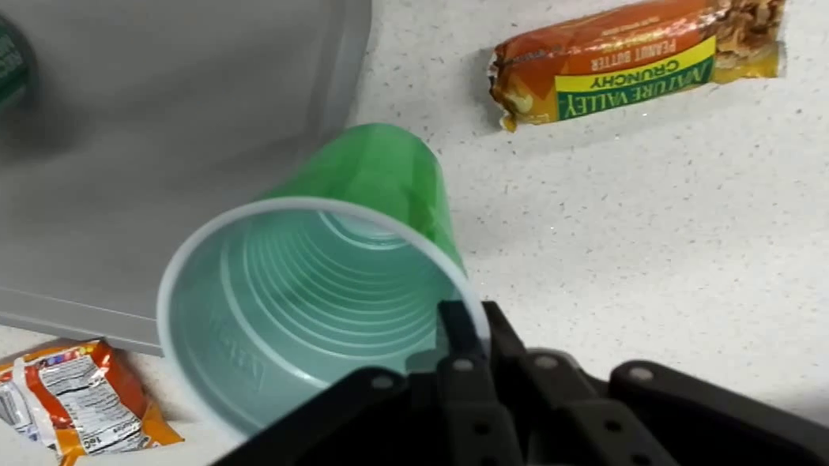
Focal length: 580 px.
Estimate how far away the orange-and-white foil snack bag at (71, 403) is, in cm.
42.6
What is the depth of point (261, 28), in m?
0.28
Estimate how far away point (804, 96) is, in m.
0.29
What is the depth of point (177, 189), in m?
0.34
